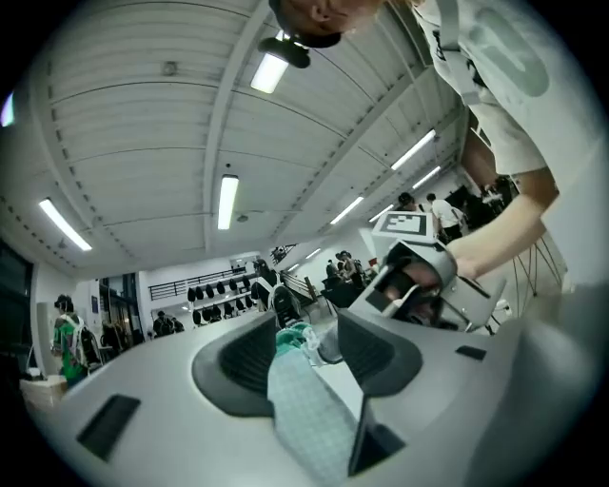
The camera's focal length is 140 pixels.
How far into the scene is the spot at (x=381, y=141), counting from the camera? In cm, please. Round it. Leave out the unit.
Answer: 224
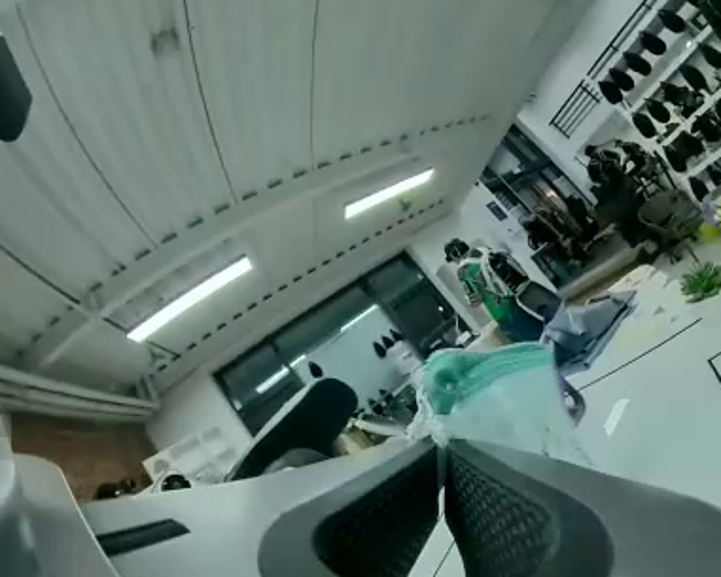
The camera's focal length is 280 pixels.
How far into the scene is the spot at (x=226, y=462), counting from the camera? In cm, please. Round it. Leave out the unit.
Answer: 308
